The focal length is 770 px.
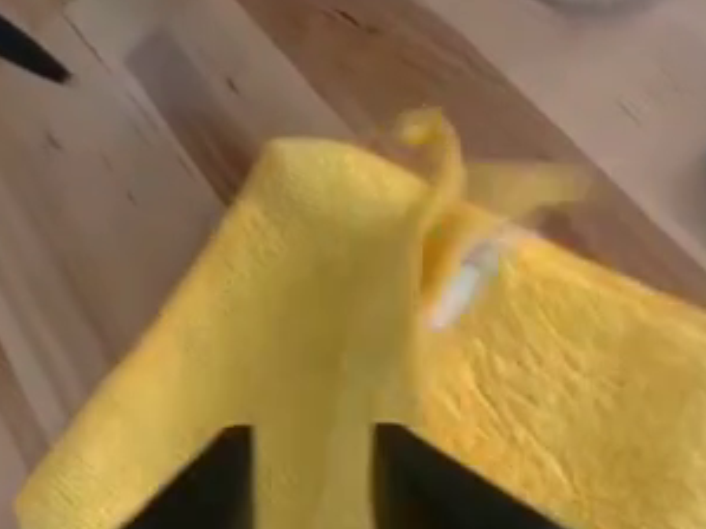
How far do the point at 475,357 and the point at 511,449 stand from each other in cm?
2.4

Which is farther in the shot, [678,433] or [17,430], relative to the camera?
[17,430]

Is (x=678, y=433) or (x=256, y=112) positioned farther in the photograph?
(x=256, y=112)

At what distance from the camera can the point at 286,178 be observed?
22.2cm

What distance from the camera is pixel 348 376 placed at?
201mm

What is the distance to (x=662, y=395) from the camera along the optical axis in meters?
0.182

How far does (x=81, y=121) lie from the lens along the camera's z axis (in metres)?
0.257

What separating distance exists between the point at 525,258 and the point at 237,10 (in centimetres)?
12.9

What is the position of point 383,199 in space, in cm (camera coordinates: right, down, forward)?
(0.8, -1.8, 21.7)

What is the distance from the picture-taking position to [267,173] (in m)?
0.223

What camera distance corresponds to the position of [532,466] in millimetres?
187

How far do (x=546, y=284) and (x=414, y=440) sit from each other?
4.25 inches

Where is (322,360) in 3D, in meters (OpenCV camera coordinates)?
(-0.009, 0.026, 0.204)

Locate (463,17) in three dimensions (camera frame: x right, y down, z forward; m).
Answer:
(0.031, -0.071, 0.234)

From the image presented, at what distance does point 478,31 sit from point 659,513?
0.138m

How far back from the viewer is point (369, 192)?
0.716ft

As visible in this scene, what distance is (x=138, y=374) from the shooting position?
20.9 centimetres

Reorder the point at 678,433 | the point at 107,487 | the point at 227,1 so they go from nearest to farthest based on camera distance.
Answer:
the point at 678,433 → the point at 107,487 → the point at 227,1

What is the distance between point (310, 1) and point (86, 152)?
0.088 metres

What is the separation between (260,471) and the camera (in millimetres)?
197

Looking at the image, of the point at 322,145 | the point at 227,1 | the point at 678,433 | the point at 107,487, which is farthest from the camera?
the point at 227,1

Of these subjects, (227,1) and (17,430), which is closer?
(17,430)

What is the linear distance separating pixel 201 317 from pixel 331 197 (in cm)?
5.0
